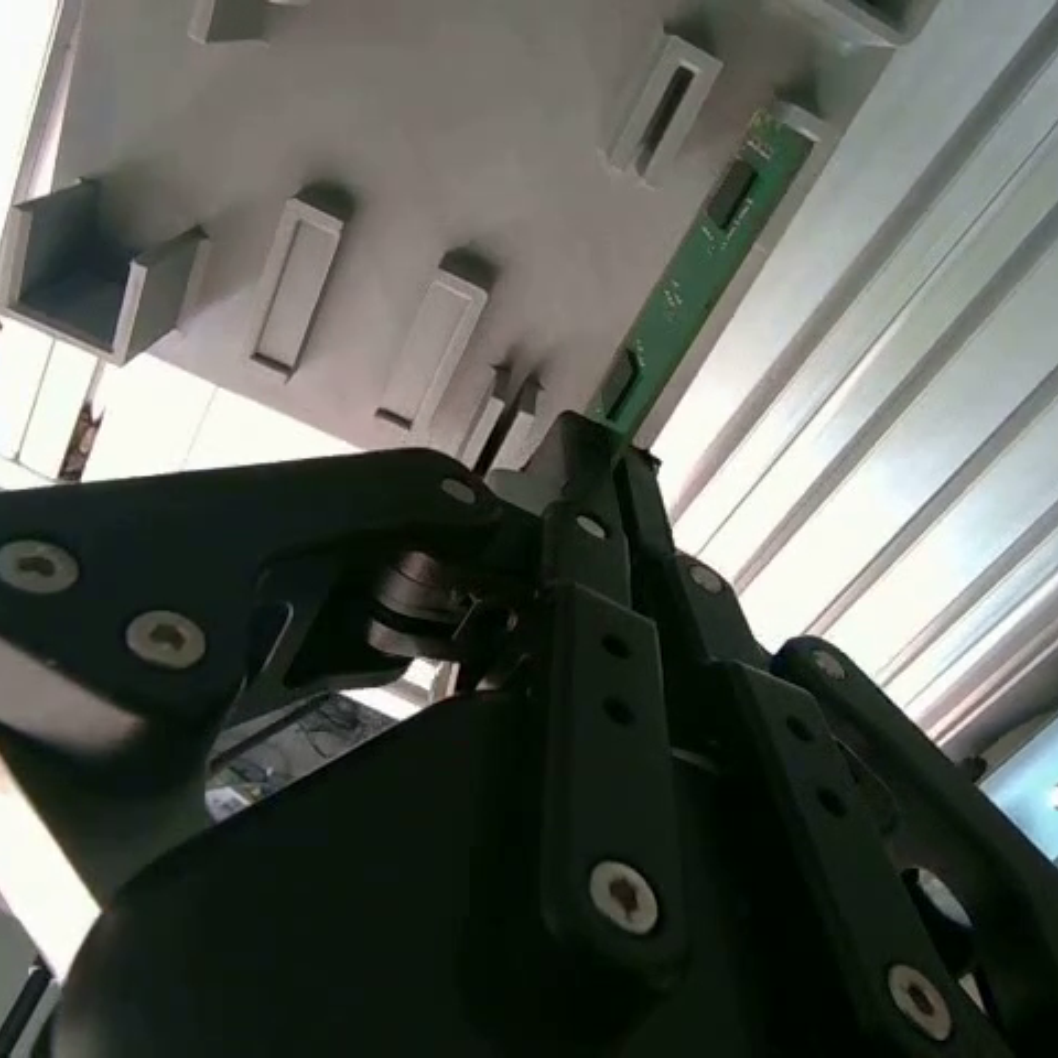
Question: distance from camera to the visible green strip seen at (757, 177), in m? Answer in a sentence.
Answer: From the viewpoint of this photo, the visible green strip seen at (757, 177) is 0.159 m away.

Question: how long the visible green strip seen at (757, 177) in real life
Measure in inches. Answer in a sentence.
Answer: The maximum extent of the visible green strip seen at (757, 177) is roughly 2.5 in.

